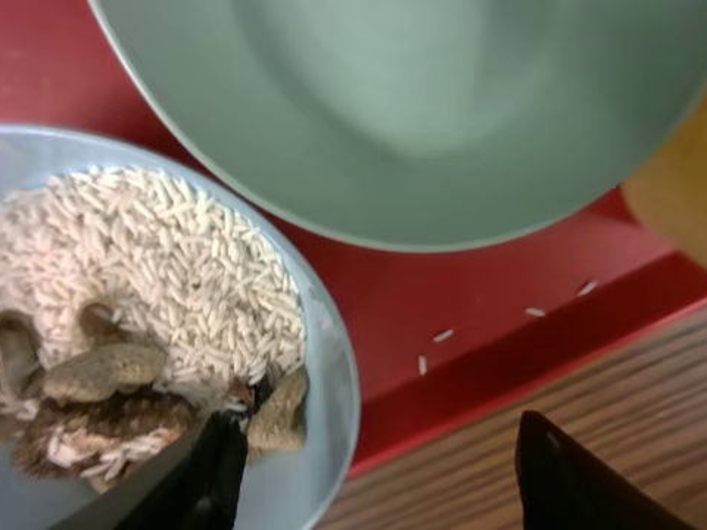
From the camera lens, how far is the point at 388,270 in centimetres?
14.4

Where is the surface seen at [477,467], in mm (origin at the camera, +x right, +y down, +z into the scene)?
(47, 77, 178)

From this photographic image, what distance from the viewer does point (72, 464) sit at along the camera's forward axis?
11.8 centimetres

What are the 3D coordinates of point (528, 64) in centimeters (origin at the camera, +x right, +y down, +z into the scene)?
(4.6, -5.3, 12.2)

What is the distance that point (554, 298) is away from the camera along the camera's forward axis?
15.5 centimetres

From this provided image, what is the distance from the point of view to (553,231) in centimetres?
14.6

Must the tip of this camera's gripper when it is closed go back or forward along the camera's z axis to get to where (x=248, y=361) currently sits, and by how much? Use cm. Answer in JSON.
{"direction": "forward", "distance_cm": 3.2}

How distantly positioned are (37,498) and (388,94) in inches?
5.60

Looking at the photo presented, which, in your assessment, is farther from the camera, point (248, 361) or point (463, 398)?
point (463, 398)

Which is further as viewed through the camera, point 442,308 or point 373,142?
point 442,308

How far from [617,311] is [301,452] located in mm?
107

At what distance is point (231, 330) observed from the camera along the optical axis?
0.12 m

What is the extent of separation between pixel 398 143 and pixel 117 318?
0.09 m

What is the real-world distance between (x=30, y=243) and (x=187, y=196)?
3.8 centimetres

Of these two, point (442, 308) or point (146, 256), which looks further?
point (442, 308)

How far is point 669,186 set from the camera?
0.12 meters

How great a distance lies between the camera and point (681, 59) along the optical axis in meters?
0.09

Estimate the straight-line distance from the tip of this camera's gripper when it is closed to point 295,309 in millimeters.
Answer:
42

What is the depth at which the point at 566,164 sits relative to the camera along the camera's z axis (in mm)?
100

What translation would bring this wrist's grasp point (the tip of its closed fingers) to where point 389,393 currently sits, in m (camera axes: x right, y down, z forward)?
(0.007, 0.009, 0.064)

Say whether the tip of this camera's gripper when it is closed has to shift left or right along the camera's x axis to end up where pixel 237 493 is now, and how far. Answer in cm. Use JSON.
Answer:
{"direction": "left", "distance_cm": 2.7}

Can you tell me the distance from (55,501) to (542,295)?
0.15 meters

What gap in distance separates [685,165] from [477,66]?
57mm

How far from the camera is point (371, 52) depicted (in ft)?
0.40

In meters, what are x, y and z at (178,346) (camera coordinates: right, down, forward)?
(-0.045, 0.021, 0.125)
